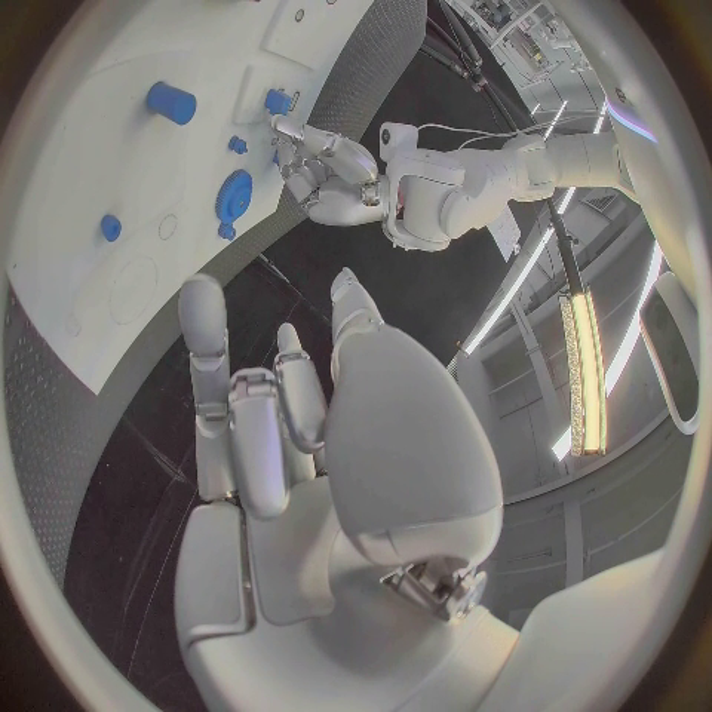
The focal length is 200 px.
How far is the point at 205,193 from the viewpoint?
0.536ft

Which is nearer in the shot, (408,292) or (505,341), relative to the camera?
(408,292)

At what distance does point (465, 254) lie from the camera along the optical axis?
3.167 feet

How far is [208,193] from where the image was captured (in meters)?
0.17

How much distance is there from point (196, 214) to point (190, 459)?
712 millimetres

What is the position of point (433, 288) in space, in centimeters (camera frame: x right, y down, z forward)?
(47.6, -30.8, 104.7)

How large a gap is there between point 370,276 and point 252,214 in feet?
2.65

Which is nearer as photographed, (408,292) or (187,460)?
(187,460)

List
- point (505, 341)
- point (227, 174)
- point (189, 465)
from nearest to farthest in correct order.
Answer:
1. point (227, 174)
2. point (189, 465)
3. point (505, 341)

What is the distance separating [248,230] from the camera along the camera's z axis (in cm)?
31.9

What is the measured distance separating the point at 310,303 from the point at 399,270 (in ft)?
1.66

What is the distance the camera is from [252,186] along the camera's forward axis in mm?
242

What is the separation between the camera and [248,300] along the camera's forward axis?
866mm

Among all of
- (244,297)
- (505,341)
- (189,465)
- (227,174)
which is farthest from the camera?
(505,341)

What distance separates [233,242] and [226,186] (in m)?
0.12

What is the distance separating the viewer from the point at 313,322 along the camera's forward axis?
1.04 m

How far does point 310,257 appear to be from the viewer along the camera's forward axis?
1.01 metres

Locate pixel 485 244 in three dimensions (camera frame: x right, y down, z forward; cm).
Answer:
(78.7, -52.2, 93.0)

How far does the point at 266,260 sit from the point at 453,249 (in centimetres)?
102.1

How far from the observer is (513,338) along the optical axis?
2261mm

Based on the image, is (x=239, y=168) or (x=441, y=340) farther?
(x=441, y=340)

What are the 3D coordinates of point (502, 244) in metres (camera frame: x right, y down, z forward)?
(0.895, -0.530, 0.902)

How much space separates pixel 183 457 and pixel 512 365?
338.6 centimetres
